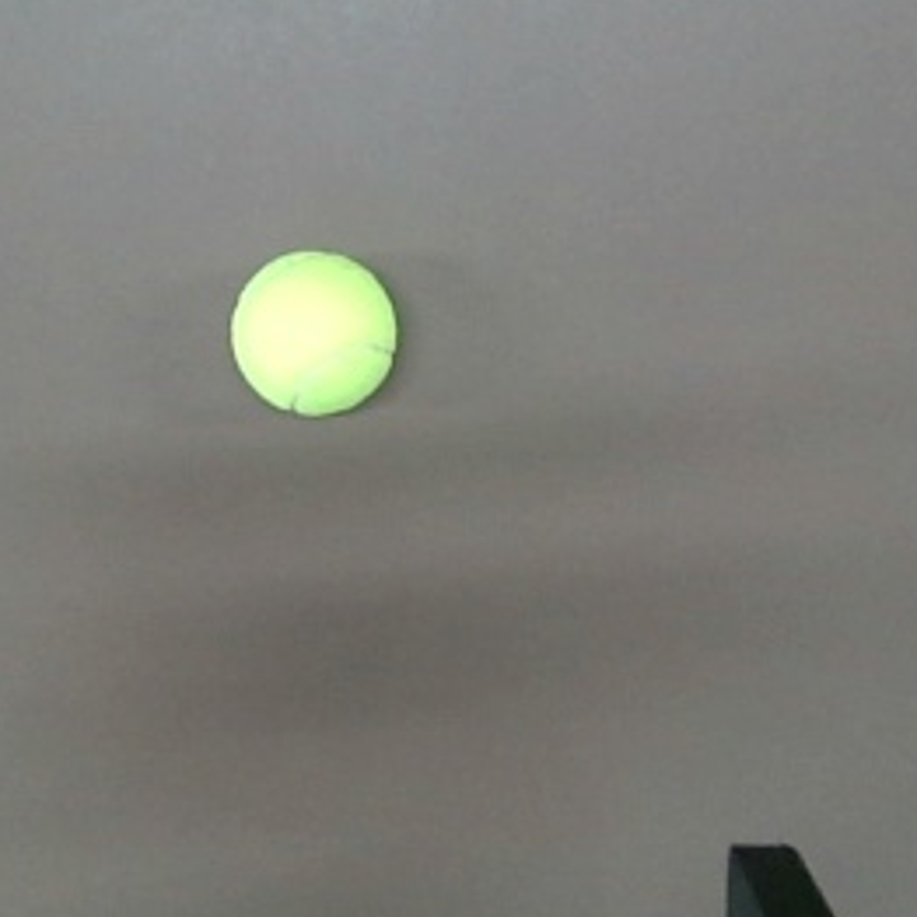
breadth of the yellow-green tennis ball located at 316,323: 6.5 centimeters
